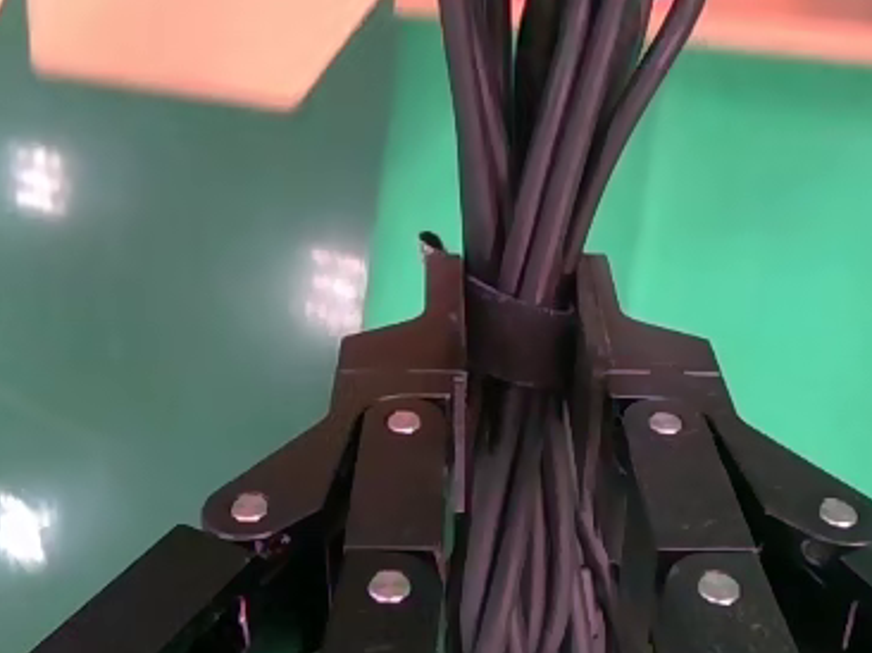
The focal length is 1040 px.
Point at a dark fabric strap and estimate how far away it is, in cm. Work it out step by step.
Position in the image: (520, 332)
Edge pixels: (503, 379), (526, 303)
Apparent size = √((526 − 503)² + (379 − 303)²) = 79 px
Real size ≈ 1.2 cm
Depth = focal length × real size ÷ apparent size = 1040 × 1.2 ÷ 79 = 15.8 cm
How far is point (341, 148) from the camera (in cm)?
39.8
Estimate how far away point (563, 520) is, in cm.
15.9
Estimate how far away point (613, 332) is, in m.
0.145
